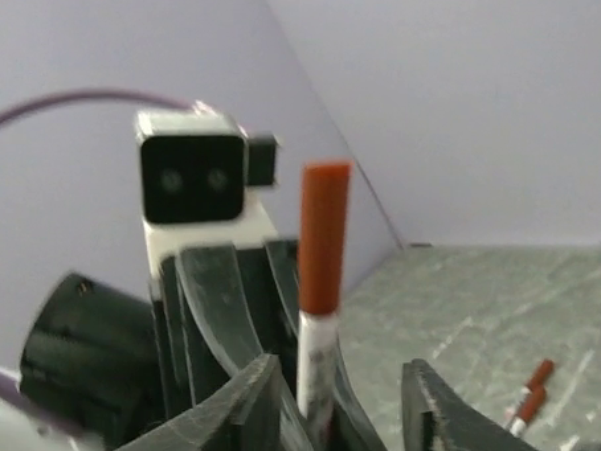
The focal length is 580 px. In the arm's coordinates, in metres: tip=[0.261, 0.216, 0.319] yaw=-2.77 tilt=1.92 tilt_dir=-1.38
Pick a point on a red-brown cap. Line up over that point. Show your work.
Red-brown cap: pixel (324, 187)
Where the gripper would land: (380, 431)
Offset right in the picture ≈ 0.017 m, after correcting for the viewing angle (in raw pixels, the point is left of the landing spot)
Offset up in the picture ≈ 0.011 m
Picture right, in the arm's axes = (cos(yaw), sin(yaw)) = (cos(-2.77), sin(-2.77)) = (-0.932, -0.363)
Picture up, in the arm's axes = (-sin(yaw), cos(yaw)) = (0.363, -0.932)
Move = offset right × picture right + offset up × picture up = 0.017 × (-0.932, -0.363) + 0.011 × (0.363, -0.932) = (-0.012, -0.016) m
Target = tip + move = (0.261, 0.216) + (-0.012, -0.016) = (0.249, 0.200) m
Distance to move = √((-0.012)² + (-0.016)²) = 0.02000 m
Lined up already (within 0.02 m)? 0.02000 ≥ 0.02, so no
